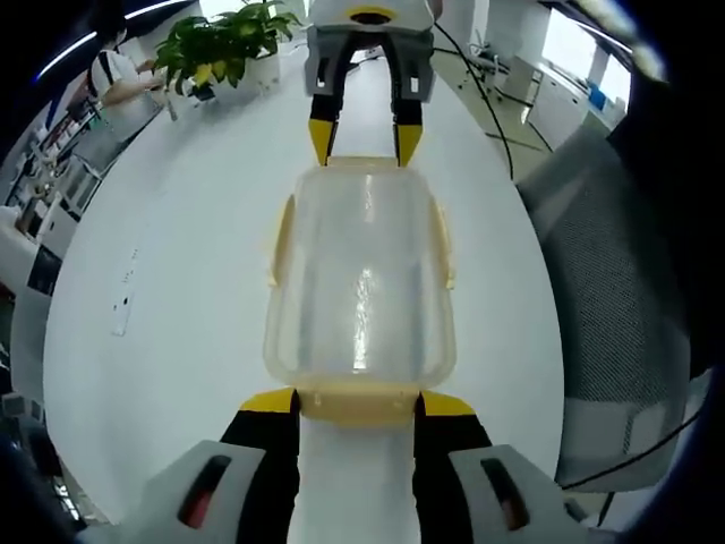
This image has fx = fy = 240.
Looking at this photo, is the spot at 491,280 or the spot at 484,155 farther from where the picture was taken? Answer in a sentence. Comparing the spot at 491,280 with the spot at 484,155, the object at greater depth is the spot at 484,155.
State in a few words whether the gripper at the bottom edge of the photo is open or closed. open, fingers apart
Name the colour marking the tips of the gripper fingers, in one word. yellow
Depth reading at the white table located at 194,285? Answer in a sentence. The white table located at 194,285 appears at a camera distance of 24.0 cm.
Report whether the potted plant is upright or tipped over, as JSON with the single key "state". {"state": "upright"}
Work out whether the spot at 496,223 or the spot at 209,355 is the more distant one. Answer in a sentence. Of the spot at 496,223 and the spot at 209,355, the one with the larger depth is the spot at 496,223.
